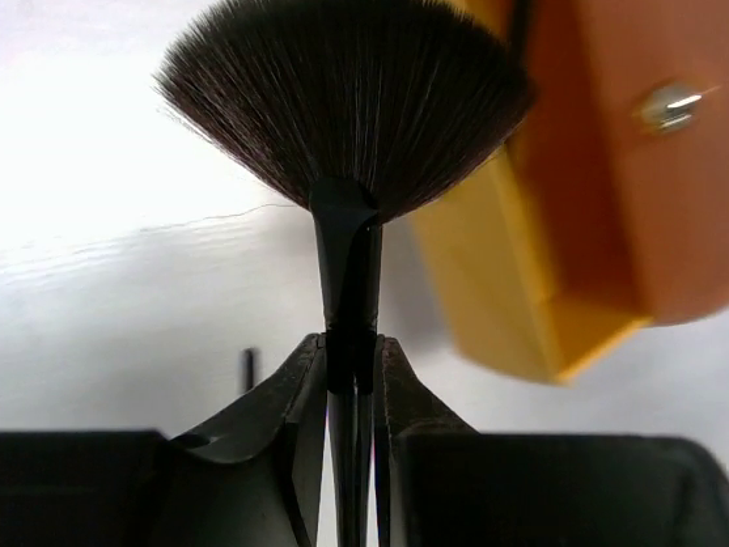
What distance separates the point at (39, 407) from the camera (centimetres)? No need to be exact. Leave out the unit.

29

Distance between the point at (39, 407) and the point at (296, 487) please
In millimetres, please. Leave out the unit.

281

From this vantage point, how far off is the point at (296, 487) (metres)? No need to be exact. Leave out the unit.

0.08

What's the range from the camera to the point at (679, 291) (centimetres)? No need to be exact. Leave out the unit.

24

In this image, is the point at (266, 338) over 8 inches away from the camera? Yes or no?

yes

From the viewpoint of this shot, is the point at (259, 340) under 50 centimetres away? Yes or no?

yes

